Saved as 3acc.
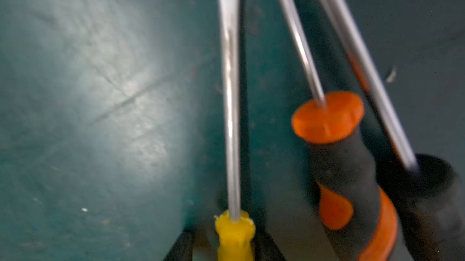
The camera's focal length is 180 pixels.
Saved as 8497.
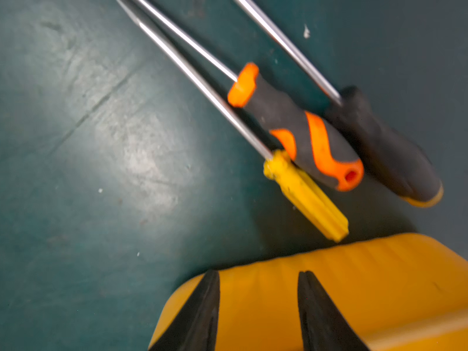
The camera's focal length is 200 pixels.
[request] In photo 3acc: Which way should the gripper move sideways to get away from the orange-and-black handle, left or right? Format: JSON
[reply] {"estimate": "left"}
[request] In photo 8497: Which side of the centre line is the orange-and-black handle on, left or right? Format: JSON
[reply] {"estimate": "right"}
